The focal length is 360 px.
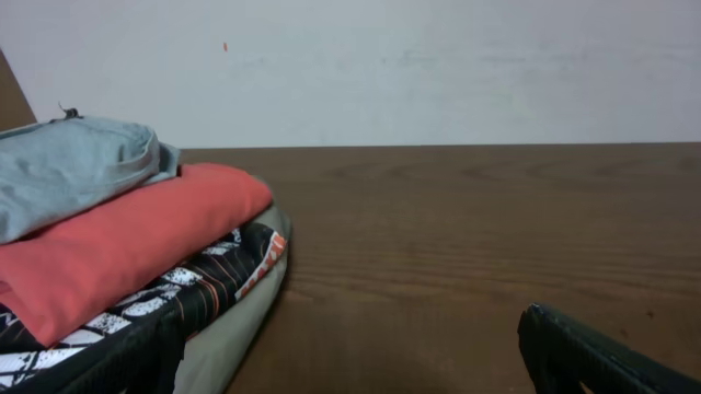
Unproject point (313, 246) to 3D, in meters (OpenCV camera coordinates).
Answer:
(-0.044, 0.054, 0.389)

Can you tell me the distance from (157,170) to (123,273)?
3.62 inches

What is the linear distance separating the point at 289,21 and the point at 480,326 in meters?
0.47

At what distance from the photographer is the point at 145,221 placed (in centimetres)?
25.7

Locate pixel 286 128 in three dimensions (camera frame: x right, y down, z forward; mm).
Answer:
(-113, -116, 599)

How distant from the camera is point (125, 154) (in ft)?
0.89

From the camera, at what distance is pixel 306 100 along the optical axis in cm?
57.4

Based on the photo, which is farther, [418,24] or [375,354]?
[418,24]

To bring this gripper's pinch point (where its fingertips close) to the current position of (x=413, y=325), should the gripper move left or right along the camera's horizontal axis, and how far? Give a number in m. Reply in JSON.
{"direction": "right", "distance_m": 0.051}

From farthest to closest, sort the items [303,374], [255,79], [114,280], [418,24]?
[255,79] > [418,24] > [303,374] > [114,280]

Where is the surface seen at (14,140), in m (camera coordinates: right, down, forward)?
(-0.258, -0.043, 0.268)

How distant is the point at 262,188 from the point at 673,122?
0.67m

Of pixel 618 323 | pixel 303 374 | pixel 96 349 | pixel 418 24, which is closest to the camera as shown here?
pixel 96 349

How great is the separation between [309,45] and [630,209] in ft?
1.59

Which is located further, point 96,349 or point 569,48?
point 569,48

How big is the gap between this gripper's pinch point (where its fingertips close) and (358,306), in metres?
0.23

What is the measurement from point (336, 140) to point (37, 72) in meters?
0.49

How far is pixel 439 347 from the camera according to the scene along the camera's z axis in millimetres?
280

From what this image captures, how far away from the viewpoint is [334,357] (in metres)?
0.27

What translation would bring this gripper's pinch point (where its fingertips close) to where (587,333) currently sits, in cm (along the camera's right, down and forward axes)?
(5.0, -0.5, -2.2)

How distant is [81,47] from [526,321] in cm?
69.7

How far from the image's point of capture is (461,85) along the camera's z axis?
21.96 inches

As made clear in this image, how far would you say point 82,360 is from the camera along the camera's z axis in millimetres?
63

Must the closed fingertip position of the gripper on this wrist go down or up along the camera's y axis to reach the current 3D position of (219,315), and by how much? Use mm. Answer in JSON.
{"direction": "down", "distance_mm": 53}

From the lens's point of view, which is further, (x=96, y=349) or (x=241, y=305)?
(x=241, y=305)

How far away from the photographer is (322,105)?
1.894 feet

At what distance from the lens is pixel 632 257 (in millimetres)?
360
